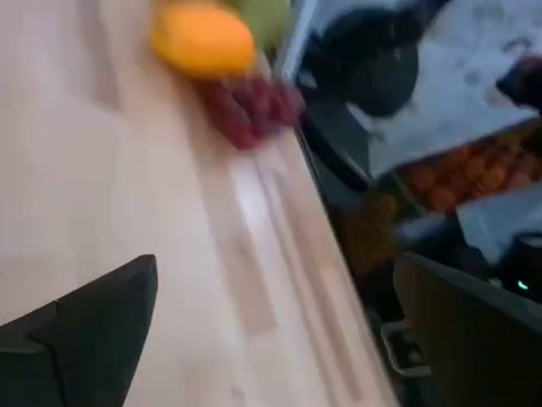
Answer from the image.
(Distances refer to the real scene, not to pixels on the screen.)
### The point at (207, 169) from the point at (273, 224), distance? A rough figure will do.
76 mm.

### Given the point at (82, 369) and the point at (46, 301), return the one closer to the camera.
The point at (82, 369).

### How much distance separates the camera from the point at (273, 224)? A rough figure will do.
307 mm.

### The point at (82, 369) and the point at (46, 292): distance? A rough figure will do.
98 mm.

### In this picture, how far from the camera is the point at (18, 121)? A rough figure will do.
165 mm.

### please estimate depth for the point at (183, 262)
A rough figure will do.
210 mm.

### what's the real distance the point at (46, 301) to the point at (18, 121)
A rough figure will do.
87 mm.

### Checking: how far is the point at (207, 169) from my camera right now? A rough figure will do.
268 mm.

